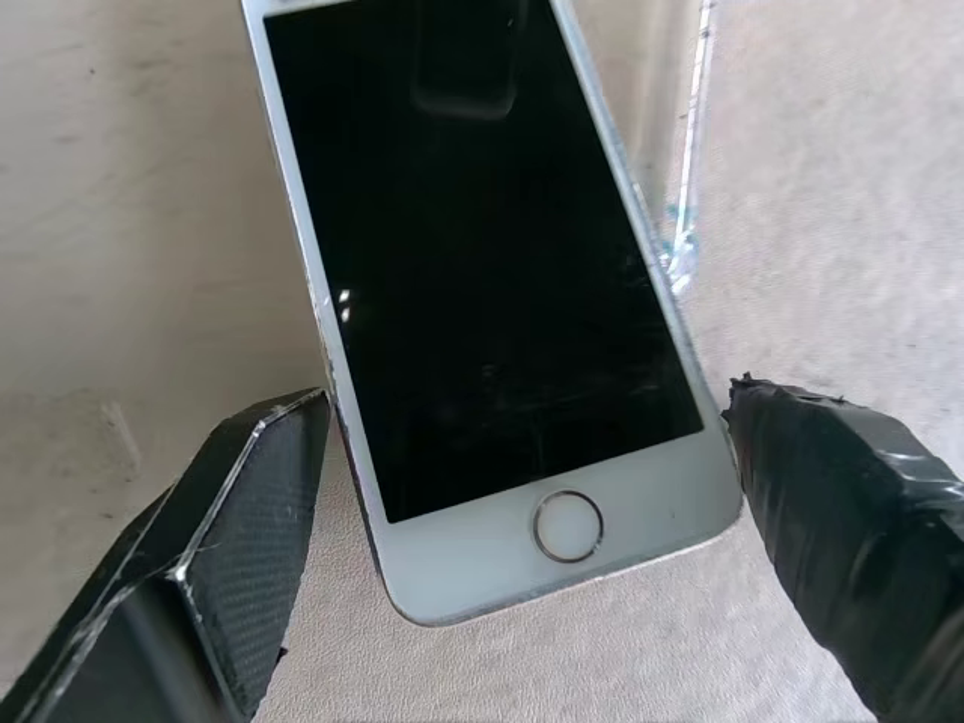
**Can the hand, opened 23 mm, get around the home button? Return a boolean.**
true

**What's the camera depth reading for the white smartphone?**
89 mm.

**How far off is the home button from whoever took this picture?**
Maybe 87 mm.

